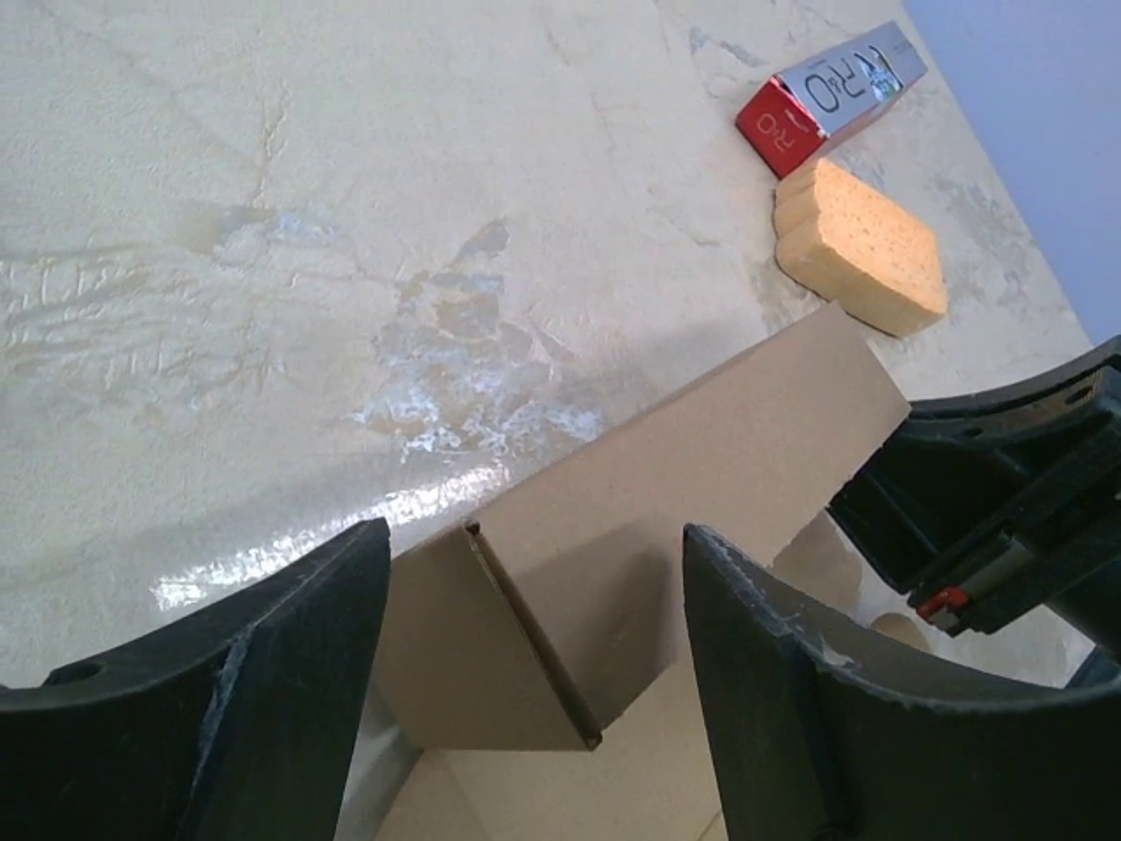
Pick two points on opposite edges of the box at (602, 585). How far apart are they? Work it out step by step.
True size ≈ 19.8 cm
Edge pixels: (395, 712), (906, 402)
Apparent size = √((906 − 395)² + (712 − 402)²) = 598 px
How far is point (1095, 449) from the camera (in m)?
0.19
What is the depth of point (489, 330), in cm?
28.0
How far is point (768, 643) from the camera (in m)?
0.09
